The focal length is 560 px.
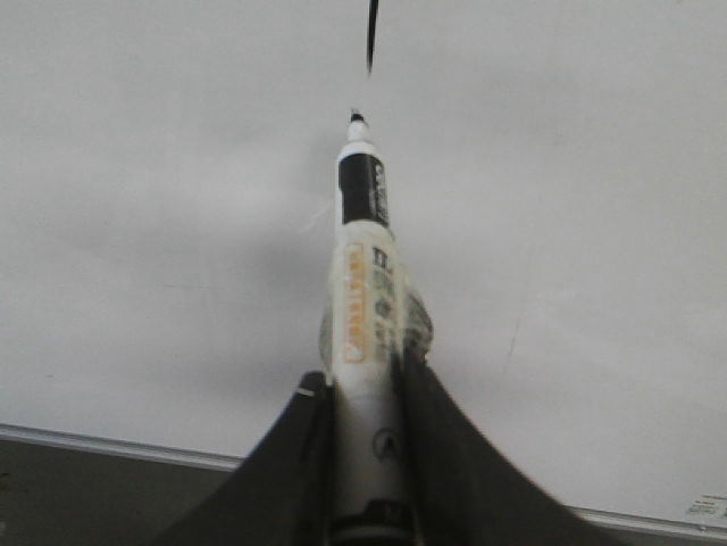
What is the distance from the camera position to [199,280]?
276mm

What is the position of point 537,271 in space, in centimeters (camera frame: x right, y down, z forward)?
(8.0, 0.5, 25.1)

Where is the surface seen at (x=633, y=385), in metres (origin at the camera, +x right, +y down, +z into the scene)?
(0.143, 0.065, 0.295)

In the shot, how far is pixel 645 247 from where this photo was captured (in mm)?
238

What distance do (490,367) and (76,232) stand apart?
21.6 centimetres

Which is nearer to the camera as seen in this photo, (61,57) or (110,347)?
(61,57)

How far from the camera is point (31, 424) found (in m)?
0.39

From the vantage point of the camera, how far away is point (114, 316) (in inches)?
11.81

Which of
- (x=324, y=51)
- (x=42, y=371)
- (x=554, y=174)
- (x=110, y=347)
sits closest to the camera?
(x=324, y=51)

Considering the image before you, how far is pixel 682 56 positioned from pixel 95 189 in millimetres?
233

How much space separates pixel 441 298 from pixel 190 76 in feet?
0.48

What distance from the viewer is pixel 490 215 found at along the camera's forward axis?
234mm

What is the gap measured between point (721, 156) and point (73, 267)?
28.8 centimetres

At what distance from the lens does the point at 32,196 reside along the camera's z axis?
9.91 inches

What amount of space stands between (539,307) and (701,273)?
0.07 metres

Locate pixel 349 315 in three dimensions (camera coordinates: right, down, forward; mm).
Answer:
(-2, 12, 125)

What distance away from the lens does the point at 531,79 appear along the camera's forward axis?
0.645 ft

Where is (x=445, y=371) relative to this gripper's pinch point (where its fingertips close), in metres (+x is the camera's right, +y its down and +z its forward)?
(0.043, 0.028, 0.186)

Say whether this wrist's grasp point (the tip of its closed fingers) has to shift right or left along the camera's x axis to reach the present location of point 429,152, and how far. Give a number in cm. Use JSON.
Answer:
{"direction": "right", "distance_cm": 2.4}

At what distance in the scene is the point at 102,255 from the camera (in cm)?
27.1

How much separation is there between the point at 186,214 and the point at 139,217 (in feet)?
0.07

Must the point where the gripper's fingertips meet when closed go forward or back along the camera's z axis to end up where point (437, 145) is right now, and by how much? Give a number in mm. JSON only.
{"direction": "forward", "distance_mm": 100}

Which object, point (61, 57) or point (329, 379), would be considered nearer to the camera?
point (329, 379)

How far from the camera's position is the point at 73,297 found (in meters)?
0.29

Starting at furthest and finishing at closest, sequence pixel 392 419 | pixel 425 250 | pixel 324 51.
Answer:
1. pixel 425 250
2. pixel 324 51
3. pixel 392 419

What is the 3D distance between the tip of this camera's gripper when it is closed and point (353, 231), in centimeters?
4.7
